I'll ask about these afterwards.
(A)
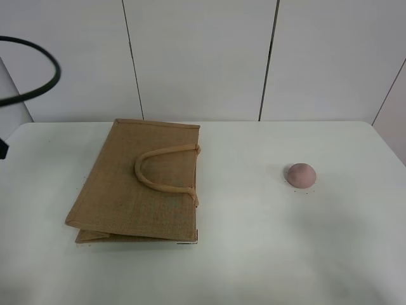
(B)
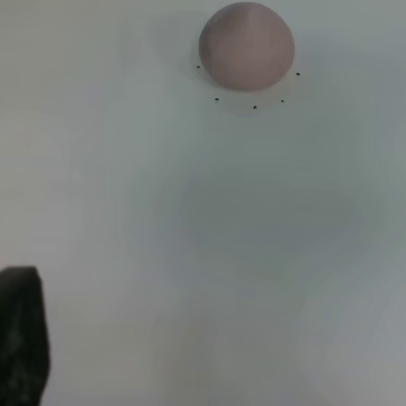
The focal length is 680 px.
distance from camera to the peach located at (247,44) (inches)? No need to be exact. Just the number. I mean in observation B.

18

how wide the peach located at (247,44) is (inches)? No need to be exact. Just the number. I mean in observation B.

3

